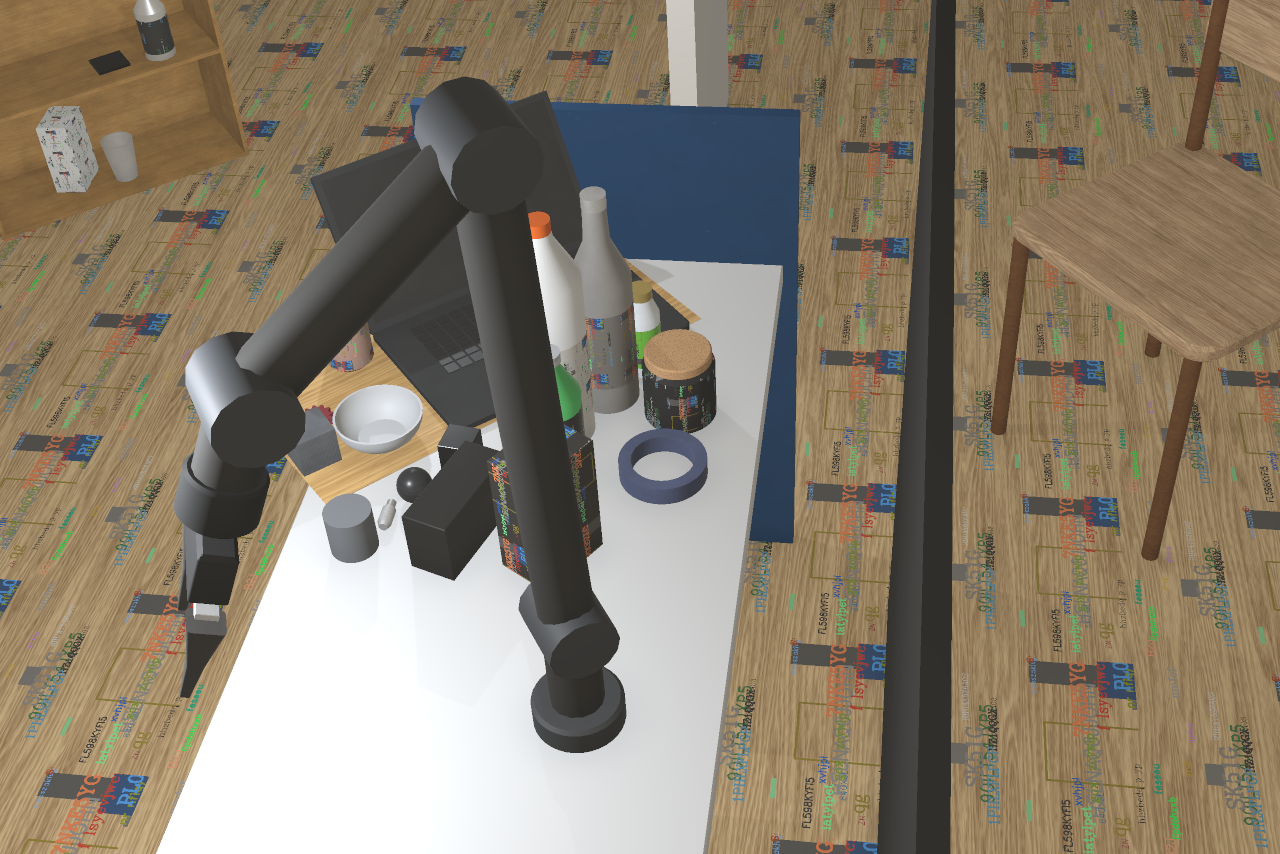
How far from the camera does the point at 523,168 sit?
4.013ft

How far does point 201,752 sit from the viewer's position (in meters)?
1.706

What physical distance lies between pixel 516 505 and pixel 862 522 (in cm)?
147.6

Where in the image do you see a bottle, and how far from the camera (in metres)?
(607,309), 1.956 metres

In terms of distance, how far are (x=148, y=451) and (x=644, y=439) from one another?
1.448m

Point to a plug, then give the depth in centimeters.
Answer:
[387, 515], 192.8 centimeters

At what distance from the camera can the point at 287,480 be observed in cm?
302.7

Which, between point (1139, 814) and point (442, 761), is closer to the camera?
point (442, 761)

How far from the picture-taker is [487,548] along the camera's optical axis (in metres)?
1.902

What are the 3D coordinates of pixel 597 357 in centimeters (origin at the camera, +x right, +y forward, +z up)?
(-5.1, 200.4, 8.4)

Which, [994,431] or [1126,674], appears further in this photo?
[994,431]

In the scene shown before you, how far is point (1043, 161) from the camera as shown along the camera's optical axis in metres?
3.669

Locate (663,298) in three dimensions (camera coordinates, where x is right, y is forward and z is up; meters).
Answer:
(0.031, 2.215, 0.171)

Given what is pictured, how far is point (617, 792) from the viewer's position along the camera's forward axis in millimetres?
1643

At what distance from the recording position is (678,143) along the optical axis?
7.674 feet

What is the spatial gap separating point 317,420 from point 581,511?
381 mm

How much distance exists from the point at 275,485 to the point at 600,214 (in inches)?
52.27

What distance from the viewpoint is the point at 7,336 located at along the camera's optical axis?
3390mm

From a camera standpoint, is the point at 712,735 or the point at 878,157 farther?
the point at 878,157
